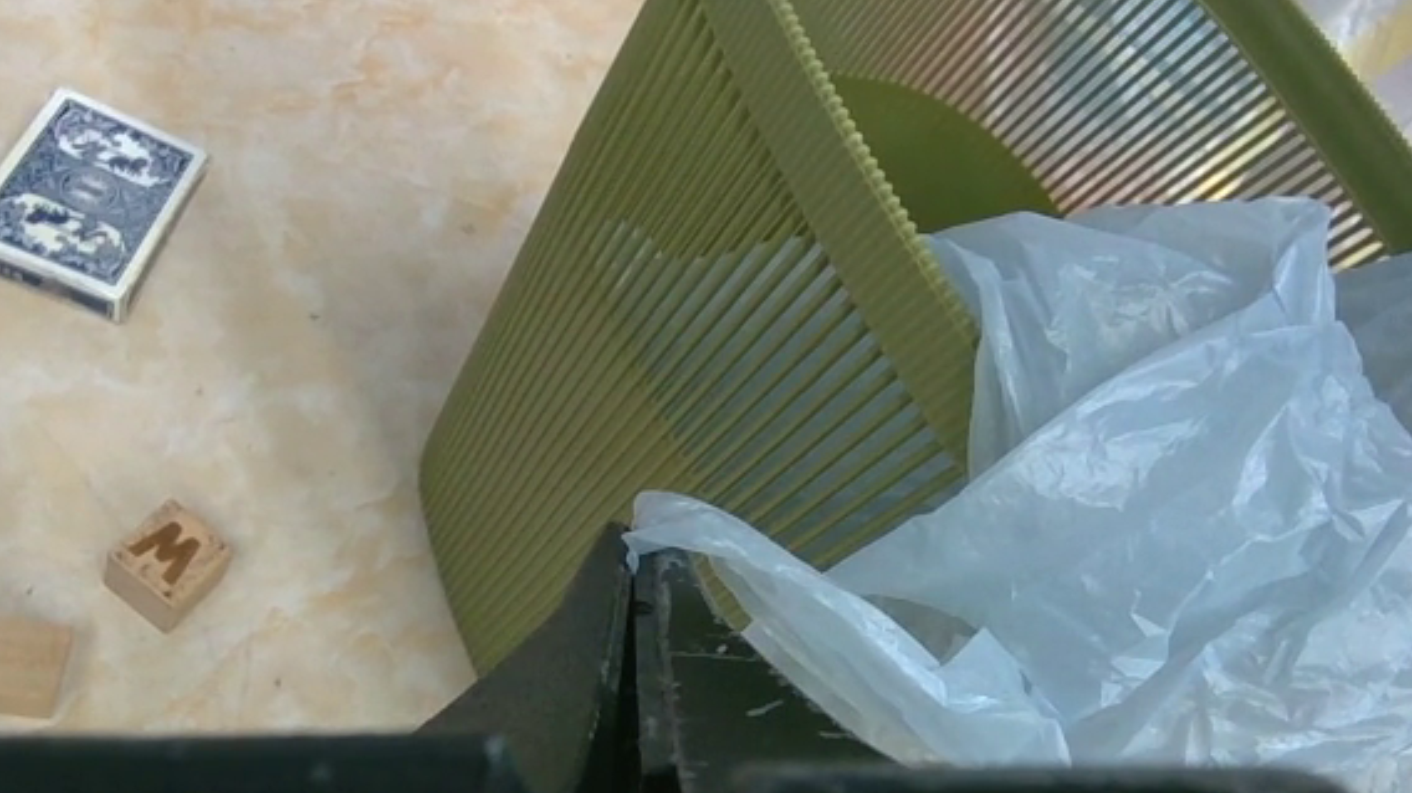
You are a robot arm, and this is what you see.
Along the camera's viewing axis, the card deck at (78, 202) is 433mm out.
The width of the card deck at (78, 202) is 68mm.
